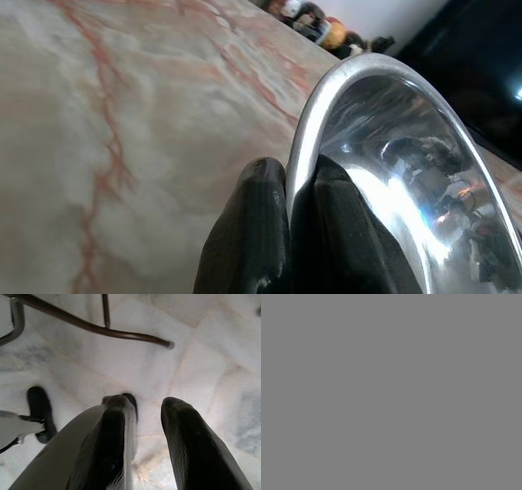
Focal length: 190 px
Between the point at (x=92, y=400) and the point at (x=29, y=428), the lens is nearest to the point at (x=29, y=428).
The pale tiled floor at (x=206, y=334) appears at a camera distance of 0.630m.
The pale tiled floor at (x=206, y=334) and the point at (x=18, y=432) are 0.634m apart.
Of the point at (x=156, y=361) and the point at (x=18, y=432), the one farther from the camera is the point at (x=156, y=361).
Looking through the camera, the point at (x=90, y=357) is about 0.638m away.
Seen from the camera, the point at (x=85, y=342) lies at a depth of 0.637m.
The direct distance between the point at (x=85, y=342) and the point at (x=244, y=352) works out to 0.549m.
